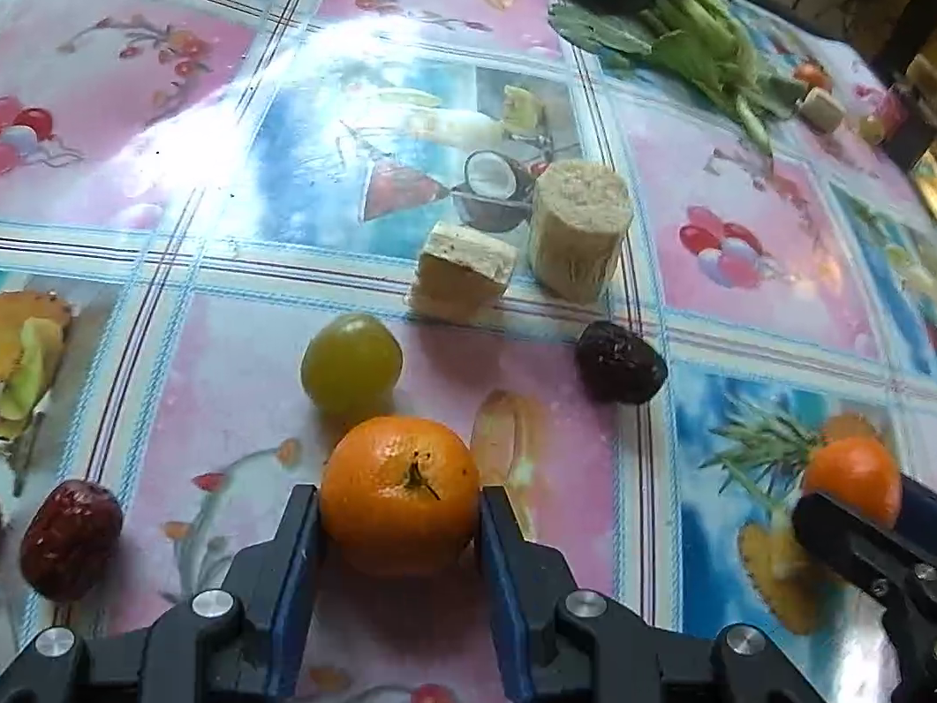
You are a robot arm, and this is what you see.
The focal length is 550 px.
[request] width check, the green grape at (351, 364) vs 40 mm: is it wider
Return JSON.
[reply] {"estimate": false}
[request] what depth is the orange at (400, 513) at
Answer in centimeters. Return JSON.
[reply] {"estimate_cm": 10.2}
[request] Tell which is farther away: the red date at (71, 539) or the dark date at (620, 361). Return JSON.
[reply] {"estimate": "dark date"}
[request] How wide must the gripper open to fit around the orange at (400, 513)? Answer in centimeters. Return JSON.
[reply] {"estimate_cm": 3.2}
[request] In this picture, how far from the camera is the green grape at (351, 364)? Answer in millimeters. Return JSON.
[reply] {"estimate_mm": 129}
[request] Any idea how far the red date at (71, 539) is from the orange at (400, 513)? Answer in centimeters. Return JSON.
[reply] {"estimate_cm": 7.4}
